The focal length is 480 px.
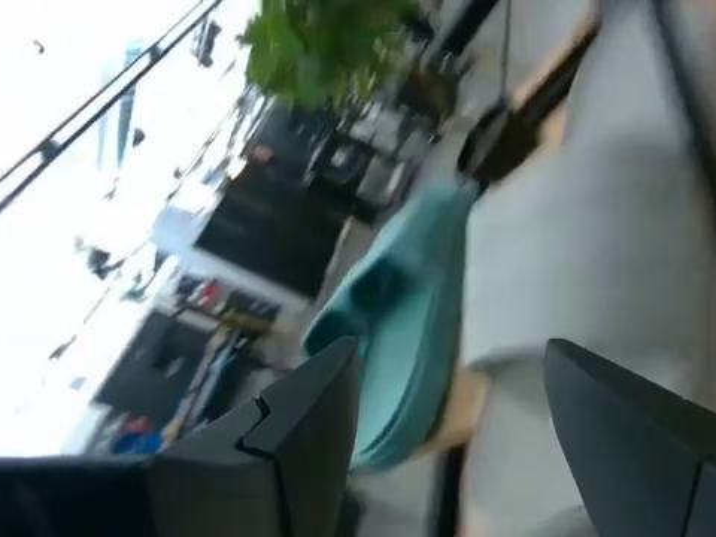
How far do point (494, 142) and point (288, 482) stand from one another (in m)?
0.573

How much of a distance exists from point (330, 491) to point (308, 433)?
19 mm

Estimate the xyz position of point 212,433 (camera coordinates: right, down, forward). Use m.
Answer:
(-0.019, 0.022, 0.066)

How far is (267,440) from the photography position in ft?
0.205

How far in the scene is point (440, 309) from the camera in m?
0.315

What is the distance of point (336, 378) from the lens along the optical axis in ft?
0.271

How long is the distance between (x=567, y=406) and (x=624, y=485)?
0.067 feet

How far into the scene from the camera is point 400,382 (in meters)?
0.309

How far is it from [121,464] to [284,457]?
2.6 centimetres

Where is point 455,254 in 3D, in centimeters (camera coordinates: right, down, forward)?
(6.8, -1.0, 33.0)

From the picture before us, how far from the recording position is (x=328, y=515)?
0.260 ft

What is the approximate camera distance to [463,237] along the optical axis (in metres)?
0.334

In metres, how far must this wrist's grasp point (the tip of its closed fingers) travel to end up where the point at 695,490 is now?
0.057

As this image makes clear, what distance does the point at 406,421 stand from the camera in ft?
0.957

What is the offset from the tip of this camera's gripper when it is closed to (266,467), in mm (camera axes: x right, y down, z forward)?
(-32, 2, -52)

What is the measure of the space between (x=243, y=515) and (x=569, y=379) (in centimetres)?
6.4

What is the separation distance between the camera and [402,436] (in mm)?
294

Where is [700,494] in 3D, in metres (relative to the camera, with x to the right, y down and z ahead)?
(0.041, 0.027, 0.053)

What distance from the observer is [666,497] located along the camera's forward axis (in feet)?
0.196
